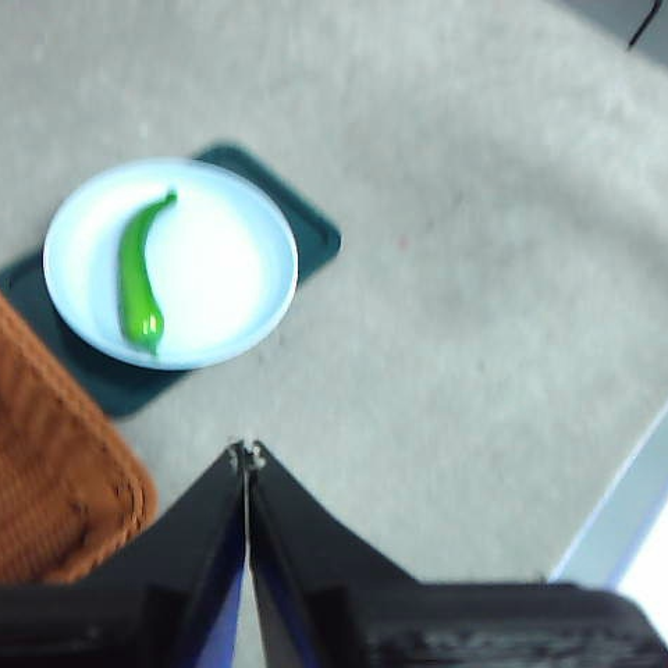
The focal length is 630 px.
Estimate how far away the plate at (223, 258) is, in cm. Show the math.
True span ~ 20.1 cm
Edge pixels: (43, 264), (297, 264)
Span in the image = 297 - 43 = 254 px
Distance from the camera = focal length * true span / span in the image = 630 * 20.1 / 254 = 49.9 cm
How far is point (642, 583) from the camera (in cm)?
43.8
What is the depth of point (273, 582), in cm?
9.3
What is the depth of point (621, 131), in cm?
68.5
